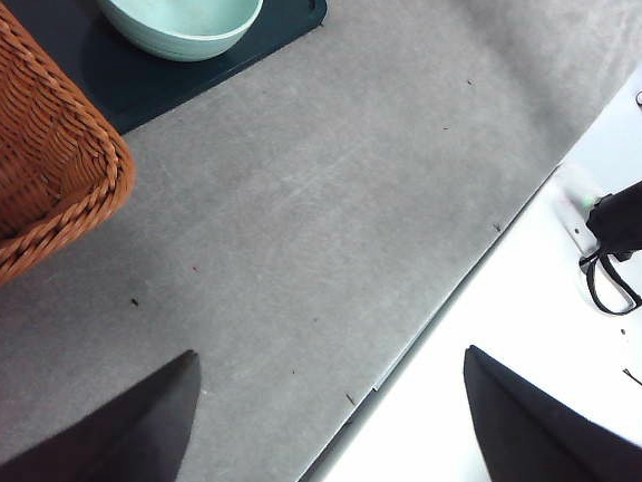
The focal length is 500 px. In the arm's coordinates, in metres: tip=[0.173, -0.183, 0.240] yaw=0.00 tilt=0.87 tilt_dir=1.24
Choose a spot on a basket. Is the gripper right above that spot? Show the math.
Basket: at (25, 162)
Where the gripper would land: (207, 438)
Offset right in the image ≈ -0.128 m
Offset up in the image ≈ 0.153 m
Image right, in the arm's axes = (cos(yaw), sin(yaw)) = (cos(0.00), sin(0.00)) = (1.000, 0.000)
Image up, in the arm's axes = (-sin(yaw), cos(yaw)) = (0.000, 1.000)
Move = offset right × image right + offset up × image up = -0.128 × (1.000, 0.000) + 0.153 × (0.000, 1.000) = (-0.128, 0.153) m
New position = tip + move = (0.173, -0.183) + (-0.128, 0.153) = (0.045, -0.030) m
Distance to move = √((-0.128)² + 0.153²) = 0.199 m
Lined up (within 0.02 m)? 0.199 ≥ 0.02, so no
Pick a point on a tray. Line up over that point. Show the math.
Tray: at (137, 78)
Where the gripper would land: (207, 438)
Offset right in the image ≈ -0.076 m
Offset up in the image ≈ 0.241 m
Image right, in the arm's axes = (cos(yaw), sin(yaw)) = (cos(0.00), sin(0.00)) = (1.000, 0.000)
Image up, in the arm's axes = (-sin(yaw), cos(yaw)) = (0.000, 1.000)
Move = offset right × image right + offset up × image up = -0.076 × (1.000, 0.000) + 0.241 × (0.000, 1.000) = (-0.076, 0.241) m
New position = tip + move = (0.173, -0.183) + (-0.076, 0.241) = (0.097, 0.058) m
Distance to move = √((-0.076)² + 0.241²) = 0.253 m
Lined up before moving (within 0.02 m)? 0.253 ≥ 0.02, so no
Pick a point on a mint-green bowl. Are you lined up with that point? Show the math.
Mint-green bowl: at (175, 10)
Where the gripper would land: (207, 438)
Offset right in the image ≈ -0.059 m
Offset up in the image ≈ 0.315 m
Image right, in the arm's axes = (cos(yaw), sin(yaw)) = (cos(0.00), sin(0.00)) = (1.000, 0.000)
Image up, in the arm's axes = (-sin(yaw), cos(yaw)) = (0.000, 1.000)
Move = offset right × image right + offset up × image up = -0.059 × (1.000, 0.000) + 0.315 × (0.000, 1.000) = (-0.059, 0.315) m
New position = tip + move = (0.173, -0.183) + (-0.059, 0.315) = (0.114, 0.132) m
Distance to move = √((-0.059)² + 0.315²) = 0.320 m
Lined up (within 0.02 m)? 0.320 ≥ 0.02, so no
